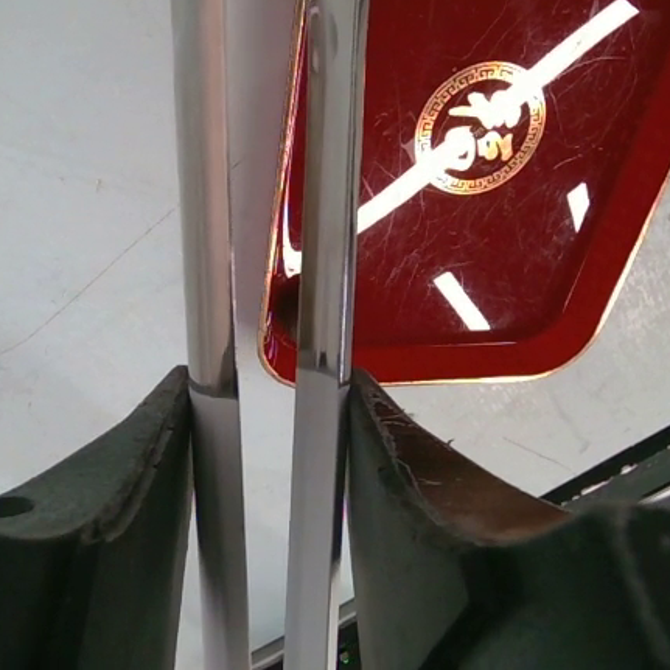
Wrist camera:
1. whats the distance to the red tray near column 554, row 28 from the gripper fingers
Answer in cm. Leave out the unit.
19.0
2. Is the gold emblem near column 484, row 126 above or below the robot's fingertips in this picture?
above
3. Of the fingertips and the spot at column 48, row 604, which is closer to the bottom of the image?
the spot at column 48, row 604
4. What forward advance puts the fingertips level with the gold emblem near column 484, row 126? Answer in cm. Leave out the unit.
14.4
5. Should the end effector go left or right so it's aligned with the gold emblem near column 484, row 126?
right
